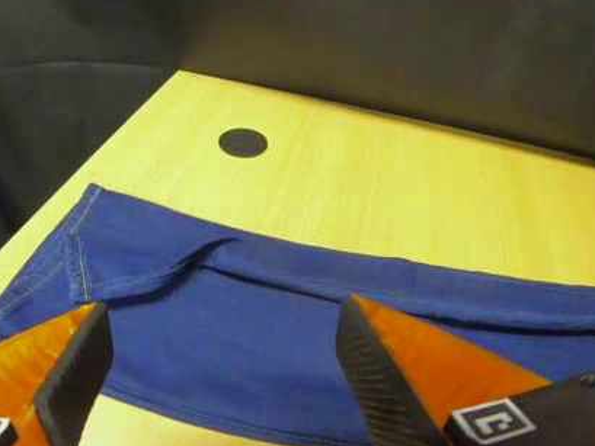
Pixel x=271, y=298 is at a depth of 288mm.
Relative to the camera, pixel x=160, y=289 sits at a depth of 272mm.
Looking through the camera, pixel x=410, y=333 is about 125mm away.
